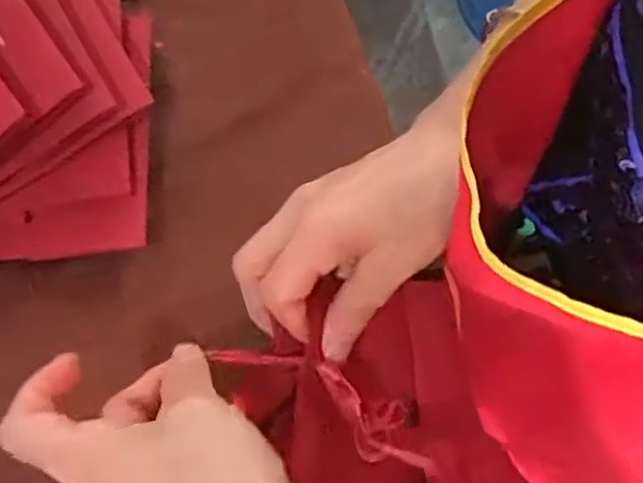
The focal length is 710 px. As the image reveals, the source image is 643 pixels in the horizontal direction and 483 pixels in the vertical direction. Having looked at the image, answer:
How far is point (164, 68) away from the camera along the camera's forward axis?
16.50 inches

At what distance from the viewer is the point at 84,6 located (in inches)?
15.40

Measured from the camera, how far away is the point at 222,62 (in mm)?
427

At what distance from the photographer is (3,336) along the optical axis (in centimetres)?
38.4

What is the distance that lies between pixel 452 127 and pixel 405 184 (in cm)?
3.3

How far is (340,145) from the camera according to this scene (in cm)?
42.2

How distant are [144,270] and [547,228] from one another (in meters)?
0.23

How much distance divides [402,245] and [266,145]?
0.15 metres

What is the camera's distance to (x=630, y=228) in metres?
0.23

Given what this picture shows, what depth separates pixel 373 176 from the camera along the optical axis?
300 millimetres

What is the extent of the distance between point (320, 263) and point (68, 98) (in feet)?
0.53

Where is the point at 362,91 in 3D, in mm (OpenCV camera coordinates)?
(25, -90, 420)

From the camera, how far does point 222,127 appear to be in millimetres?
413

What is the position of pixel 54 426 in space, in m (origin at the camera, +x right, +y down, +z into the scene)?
(-0.096, 0.067, 0.260)

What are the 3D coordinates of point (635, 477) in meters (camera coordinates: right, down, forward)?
(0.106, 0.079, 0.237)

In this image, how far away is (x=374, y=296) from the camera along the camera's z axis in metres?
0.31

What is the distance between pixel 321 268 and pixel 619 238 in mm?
117

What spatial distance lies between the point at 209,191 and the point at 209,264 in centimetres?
4.2
